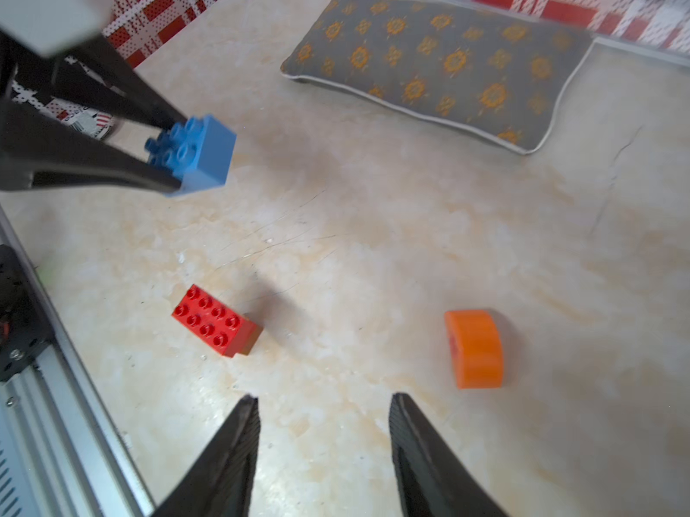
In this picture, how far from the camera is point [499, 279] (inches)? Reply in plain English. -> The depth of point [499, 279] is 12 inches.
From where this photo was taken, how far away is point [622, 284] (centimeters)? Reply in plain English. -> Looking through the camera, point [622, 284] is about 29 centimeters away.
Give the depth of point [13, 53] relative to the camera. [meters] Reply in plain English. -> From where the picture was taken, point [13, 53] is about 0.10 meters away.
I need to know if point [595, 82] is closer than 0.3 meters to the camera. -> no
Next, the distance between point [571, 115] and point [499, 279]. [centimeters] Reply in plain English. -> Point [571, 115] and point [499, 279] are 22 centimeters apart.
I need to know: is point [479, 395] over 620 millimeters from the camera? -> no
